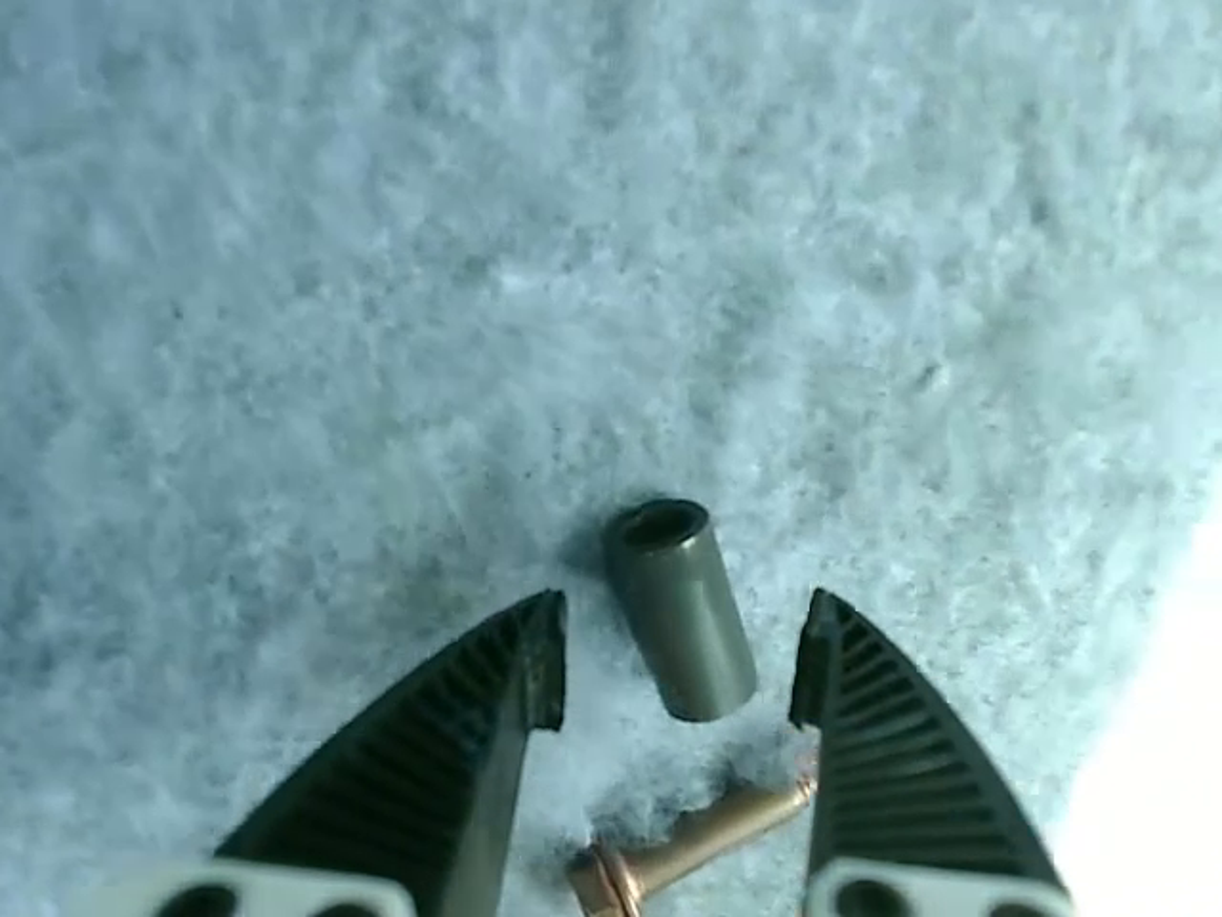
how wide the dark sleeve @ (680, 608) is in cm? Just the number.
1.8

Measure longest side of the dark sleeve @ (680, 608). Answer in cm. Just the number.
3.8

